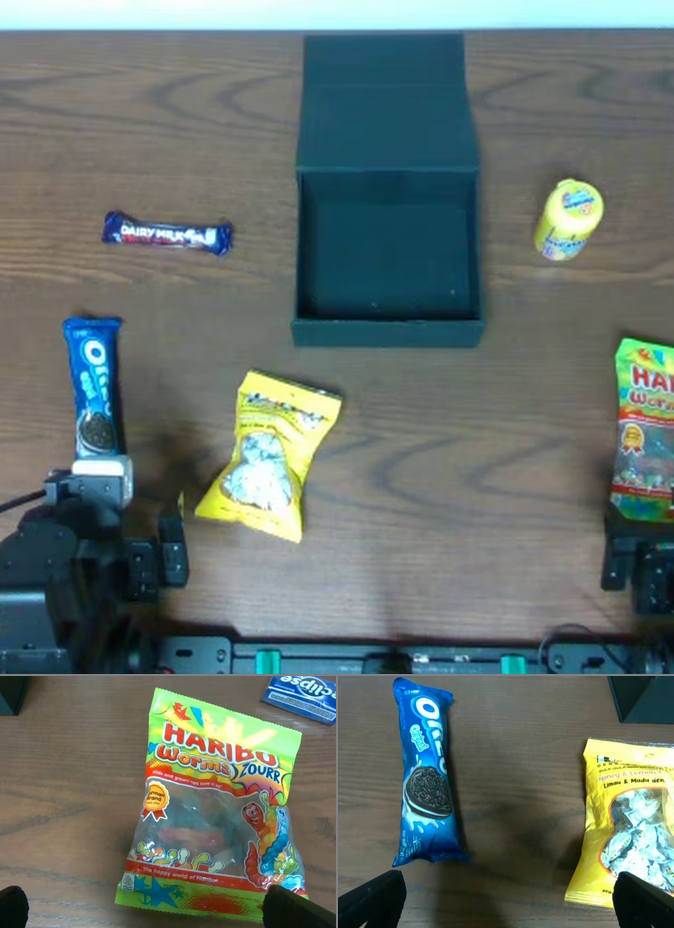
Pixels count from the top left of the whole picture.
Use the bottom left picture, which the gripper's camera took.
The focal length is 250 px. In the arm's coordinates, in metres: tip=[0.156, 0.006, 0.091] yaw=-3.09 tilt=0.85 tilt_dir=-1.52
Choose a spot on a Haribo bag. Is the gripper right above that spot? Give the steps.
Haribo bag: at (212, 807)
Going straight down, the gripper lands at: (142, 914)
Gap right in the picture ≈ 0.055 m
Gap up in the picture ≈ 0.075 m
Picture right, in the arm's axes = (cos(yaw), sin(yaw)) = (cos(-3.09), sin(-3.09)) = (-0.999, -0.052)
Picture up, in the arm's axes = (-sin(yaw), cos(yaw)) = (0.052, -0.999)
Move = gap right × picture right + gap up × picture up = 0.055 × (-0.999, -0.052) + 0.075 × (0.052, -0.999) = (-0.051, -0.078) m
Goal = tip + move = (0.156, 0.006) + (-0.051, -0.078) = (0.105, -0.072) m
Distance to move = √((-0.051)² + (-0.078)²) = 0.093 m
Lined up (within 0.02 m)? 0.093 ≥ 0.02, so no
